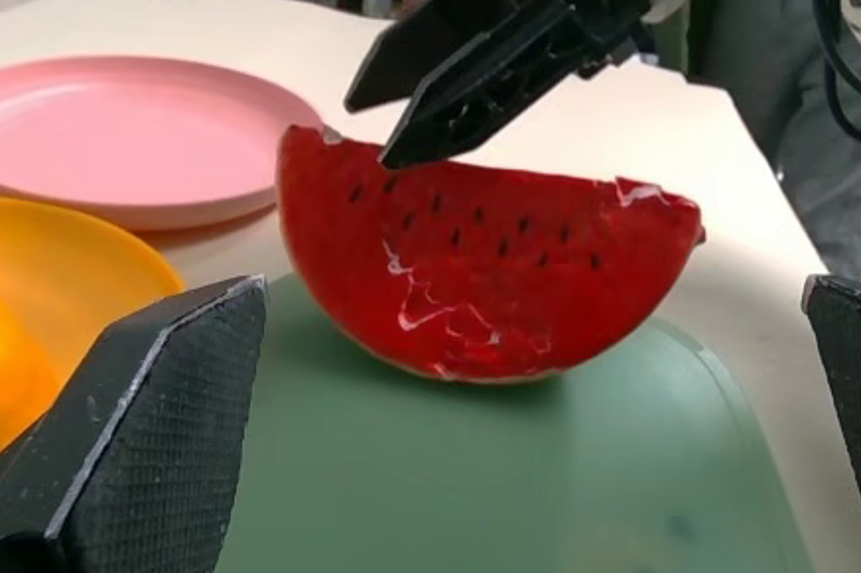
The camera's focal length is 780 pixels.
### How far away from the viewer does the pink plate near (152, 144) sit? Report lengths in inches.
16.6 in

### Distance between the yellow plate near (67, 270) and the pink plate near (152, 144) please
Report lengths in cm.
13.6 cm

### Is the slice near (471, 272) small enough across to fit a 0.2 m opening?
Yes

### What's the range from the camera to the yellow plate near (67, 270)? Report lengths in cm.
30.3 cm

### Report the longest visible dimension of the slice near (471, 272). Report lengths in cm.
13.4 cm

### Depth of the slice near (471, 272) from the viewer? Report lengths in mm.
278 mm

